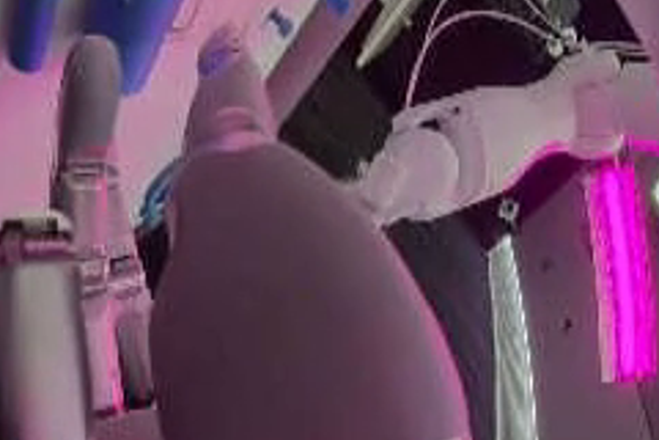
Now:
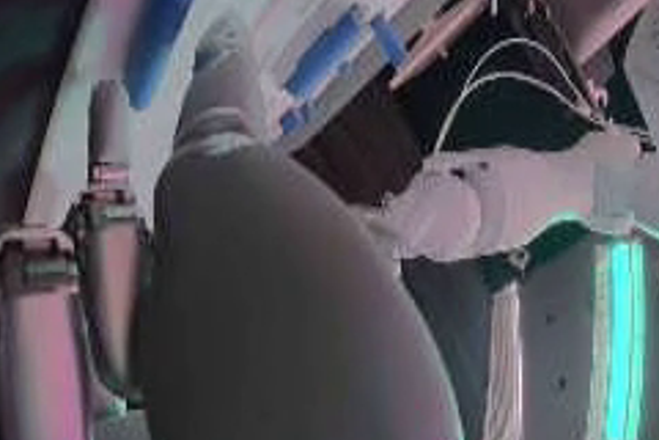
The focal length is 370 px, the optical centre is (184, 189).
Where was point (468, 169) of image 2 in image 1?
[439, 118]
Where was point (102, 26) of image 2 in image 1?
out of view
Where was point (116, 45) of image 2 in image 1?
out of view
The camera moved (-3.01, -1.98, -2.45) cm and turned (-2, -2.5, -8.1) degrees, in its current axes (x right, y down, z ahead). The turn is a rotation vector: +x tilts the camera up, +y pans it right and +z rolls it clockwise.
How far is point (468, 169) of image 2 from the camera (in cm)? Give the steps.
Match in image 1: (439, 118)
Lens distortion: too large to triangulate
Depth: about 38.4 cm
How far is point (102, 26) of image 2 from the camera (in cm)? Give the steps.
Match in image 1: out of view, so can't triangulate
Depth: about 11.5 cm
